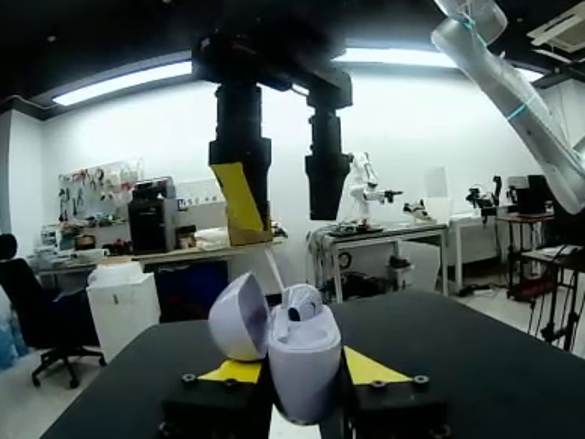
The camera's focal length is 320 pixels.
pixel (88, 414) range from camera: 1.0 feet
the earbud case at (296, 350) range from camera: 0.3 feet
pixel (88, 432) range from camera: 0.9 feet
